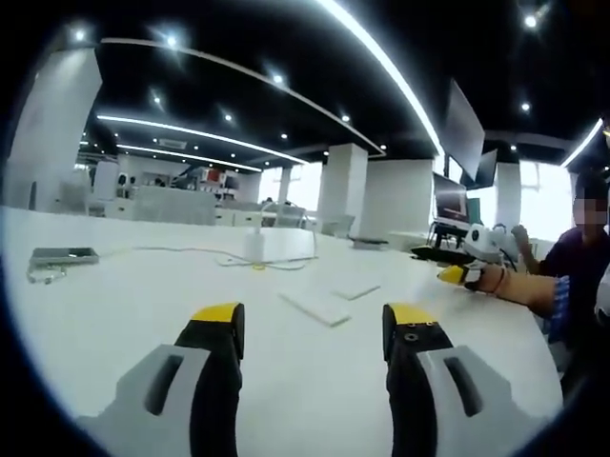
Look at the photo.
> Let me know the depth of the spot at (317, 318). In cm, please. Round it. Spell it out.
twenty-five centimetres
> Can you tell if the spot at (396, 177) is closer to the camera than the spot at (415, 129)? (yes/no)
no
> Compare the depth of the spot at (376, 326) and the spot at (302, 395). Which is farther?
the spot at (376, 326)
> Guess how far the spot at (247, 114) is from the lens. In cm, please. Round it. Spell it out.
three hundred fifty-seven centimetres
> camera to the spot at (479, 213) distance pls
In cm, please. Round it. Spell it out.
one hundred twenty-one centimetres
